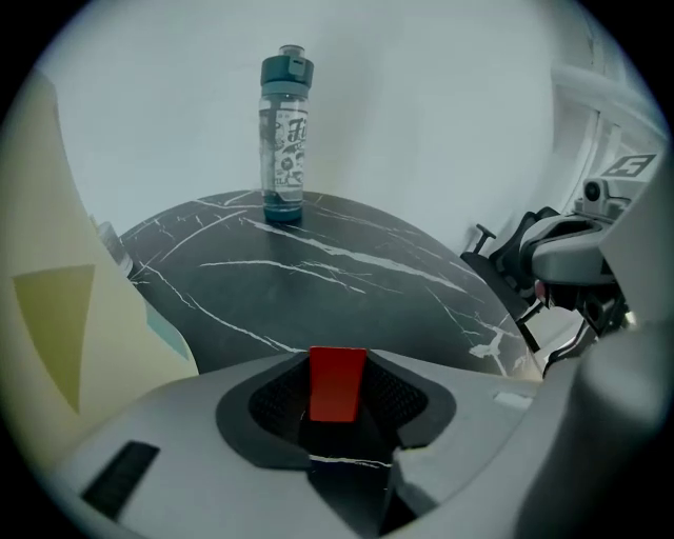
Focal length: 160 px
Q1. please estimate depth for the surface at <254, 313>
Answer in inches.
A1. The depth is 5.4 in.

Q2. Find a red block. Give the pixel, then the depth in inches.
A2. <338, 383>, 3.7 in

